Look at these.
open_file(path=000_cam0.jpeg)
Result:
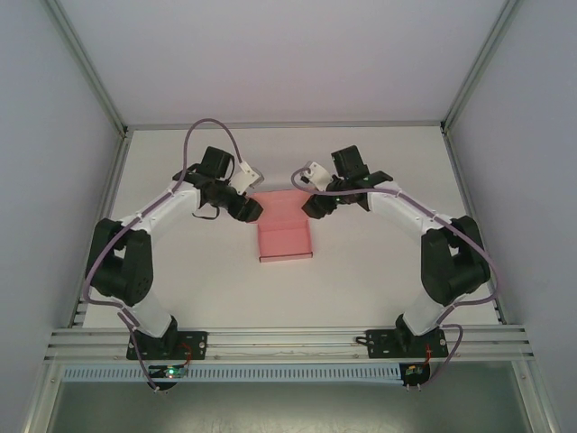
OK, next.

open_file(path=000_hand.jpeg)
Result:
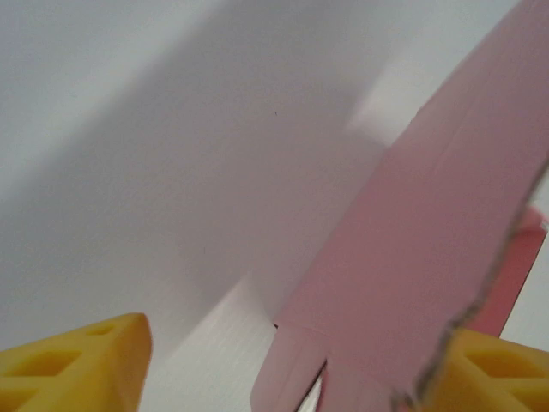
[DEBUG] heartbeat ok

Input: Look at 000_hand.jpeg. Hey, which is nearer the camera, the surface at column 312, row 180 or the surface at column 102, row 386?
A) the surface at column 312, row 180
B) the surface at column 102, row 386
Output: B) the surface at column 102, row 386
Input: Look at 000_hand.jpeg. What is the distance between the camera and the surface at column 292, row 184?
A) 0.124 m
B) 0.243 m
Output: B) 0.243 m
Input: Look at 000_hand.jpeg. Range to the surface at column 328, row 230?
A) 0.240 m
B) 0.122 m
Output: A) 0.240 m
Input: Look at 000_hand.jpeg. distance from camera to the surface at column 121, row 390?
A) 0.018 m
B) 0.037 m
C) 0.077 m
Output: C) 0.077 m
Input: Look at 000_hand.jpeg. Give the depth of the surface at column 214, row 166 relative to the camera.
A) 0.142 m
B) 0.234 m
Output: B) 0.234 m
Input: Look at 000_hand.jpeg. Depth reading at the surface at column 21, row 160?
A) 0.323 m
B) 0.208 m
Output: B) 0.208 m
